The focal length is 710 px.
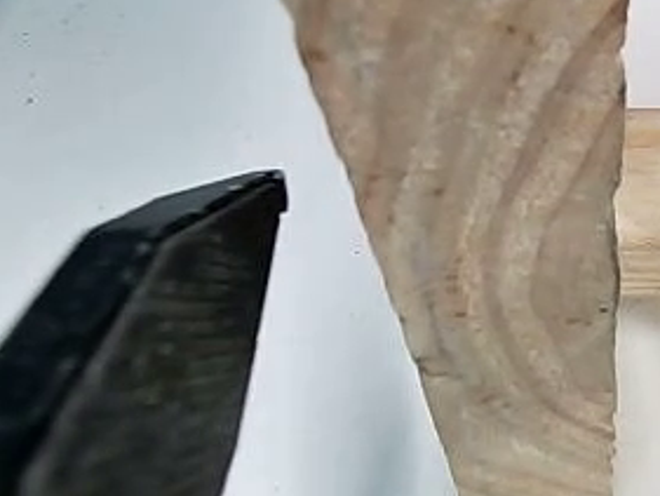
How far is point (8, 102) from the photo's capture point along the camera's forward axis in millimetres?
242

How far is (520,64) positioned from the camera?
0.063 metres

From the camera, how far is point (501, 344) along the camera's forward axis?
8.9 cm

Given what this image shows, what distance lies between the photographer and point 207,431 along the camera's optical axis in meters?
0.085

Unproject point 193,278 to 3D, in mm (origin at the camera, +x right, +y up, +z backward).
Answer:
(-14, -3, -81)

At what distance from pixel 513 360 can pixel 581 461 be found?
30 millimetres

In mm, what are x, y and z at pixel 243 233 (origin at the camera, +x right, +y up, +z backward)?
(-11, 2, -94)

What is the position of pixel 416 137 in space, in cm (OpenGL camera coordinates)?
(0.8, 1.1, -6.8)

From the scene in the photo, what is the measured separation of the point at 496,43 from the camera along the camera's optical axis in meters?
0.062

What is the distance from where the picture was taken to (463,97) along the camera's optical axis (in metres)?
0.066

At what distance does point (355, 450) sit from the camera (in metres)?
0.142

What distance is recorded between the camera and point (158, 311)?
0.242 ft

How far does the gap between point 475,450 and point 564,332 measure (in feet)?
0.086

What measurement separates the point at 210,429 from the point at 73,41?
20.9 cm

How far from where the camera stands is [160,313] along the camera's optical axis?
0.242ft
